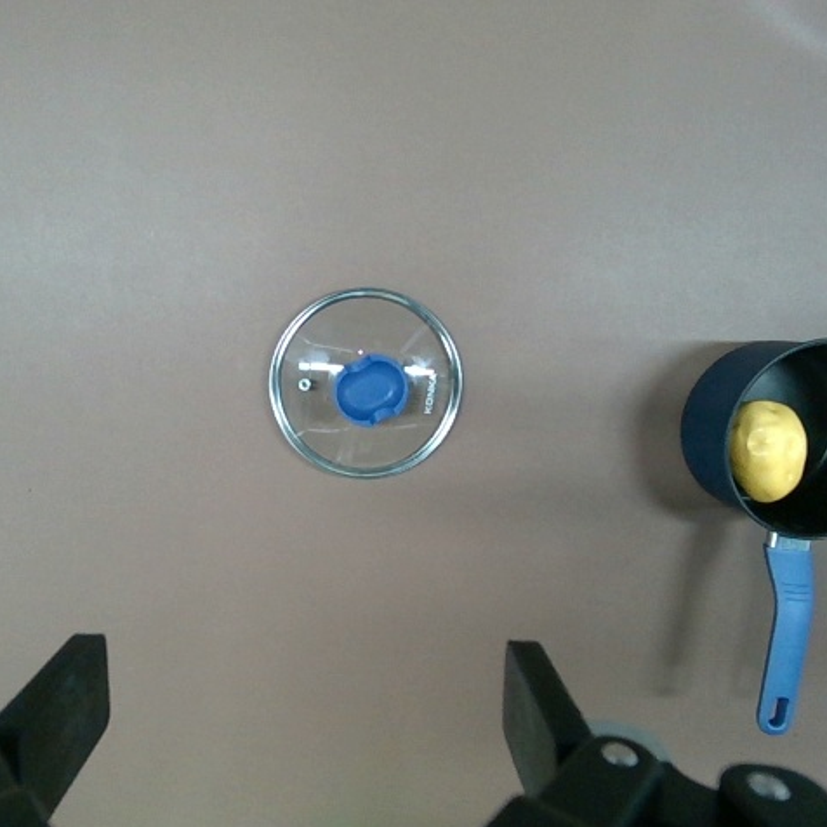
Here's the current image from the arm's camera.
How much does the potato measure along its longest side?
89 mm
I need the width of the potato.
61 mm
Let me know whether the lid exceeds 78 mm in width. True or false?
True
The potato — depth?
561 mm
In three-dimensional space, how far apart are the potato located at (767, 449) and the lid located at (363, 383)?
343 mm
